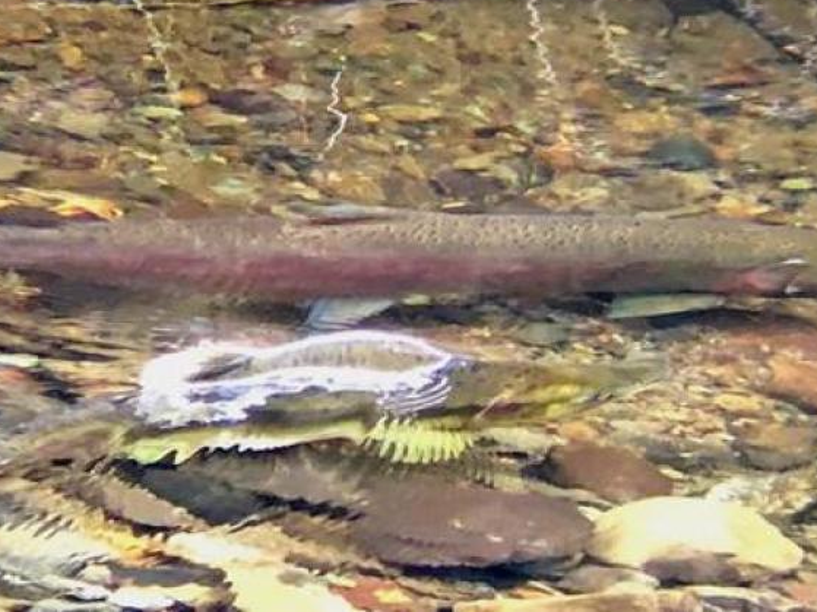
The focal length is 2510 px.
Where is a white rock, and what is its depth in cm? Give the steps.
Location: (693, 541)
Edge pixels: (594, 532), (801, 551)
Apparent size = √((801 − 594)² + (551 − 532)²) = 208 px
Physical size ≈ 11.7 cm
Distance from the camera = focal length × physical size ÷ apparent size = 2510 × 11.7 ÷ 208 = 141.2 cm
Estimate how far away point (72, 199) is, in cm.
162.6
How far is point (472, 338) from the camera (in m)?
1.53
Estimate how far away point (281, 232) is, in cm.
159.4
